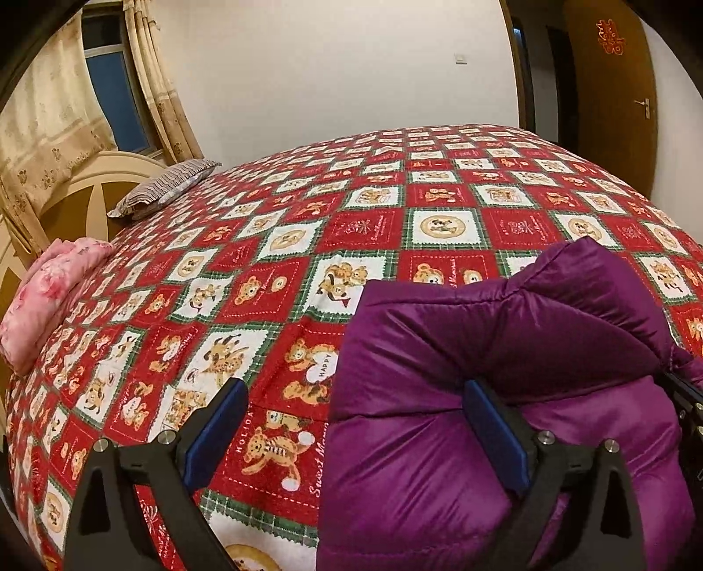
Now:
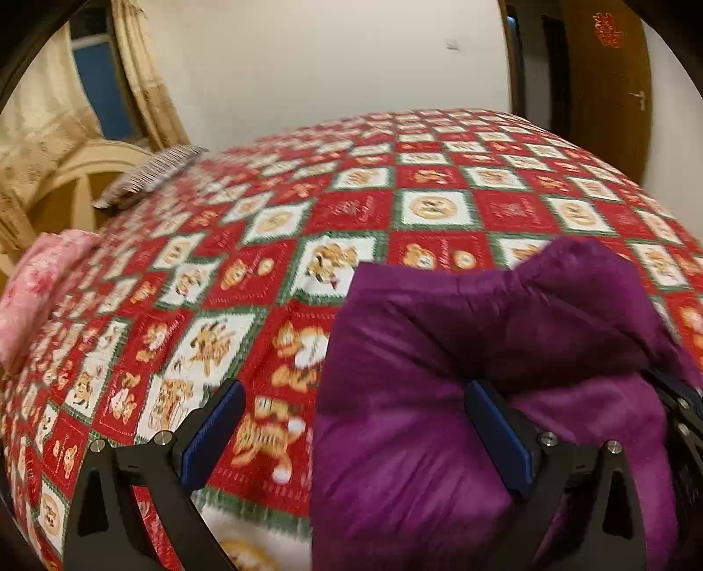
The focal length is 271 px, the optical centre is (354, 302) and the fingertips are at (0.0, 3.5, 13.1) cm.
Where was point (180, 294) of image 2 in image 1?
[194, 307]
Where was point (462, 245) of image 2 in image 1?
[470, 264]
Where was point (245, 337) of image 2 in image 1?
[258, 352]
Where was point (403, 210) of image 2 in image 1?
[413, 229]
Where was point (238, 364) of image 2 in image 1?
[251, 377]
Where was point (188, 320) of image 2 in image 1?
[201, 333]
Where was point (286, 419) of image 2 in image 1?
[296, 431]
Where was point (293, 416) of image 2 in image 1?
[303, 428]
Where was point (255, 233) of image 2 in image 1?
[269, 250]
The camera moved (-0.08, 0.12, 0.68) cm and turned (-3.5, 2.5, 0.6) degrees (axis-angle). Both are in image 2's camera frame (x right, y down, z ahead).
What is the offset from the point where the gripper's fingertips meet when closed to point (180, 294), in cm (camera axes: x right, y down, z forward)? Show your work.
Match in image 1: (194, 307)
Lens distortion: too large to triangulate
Depth: about 27.0 cm
Right of the camera: about -20.3 cm
Down from the camera: about -1.0 cm
Offset = (right, down, depth) - fingertips = (-20.3, -1.0, 27.0) - (0.0, 3.5, 13.1) = (-20.3, -4.5, 13.9) cm
Between the fingers? no
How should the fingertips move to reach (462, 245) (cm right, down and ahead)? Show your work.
Match in image 1: (470, 264)
Lens distortion: small
With the camera's turn undone = (470, 264) rotated by (3.5, -2.5, -0.6) degrees = (457, 247)
Parallax in x = 457 - 462 = -5 px, too small to triangulate
Depth: about 23.0 cm
Right of the camera: about 9.9 cm
Down from the camera: about -5.2 cm
Offset = (right, down, depth) - fingertips = (9.9, -5.2, 23.0) - (0.0, 3.5, 13.1) = (9.9, -8.7, 9.9) cm
Between the fingers? no
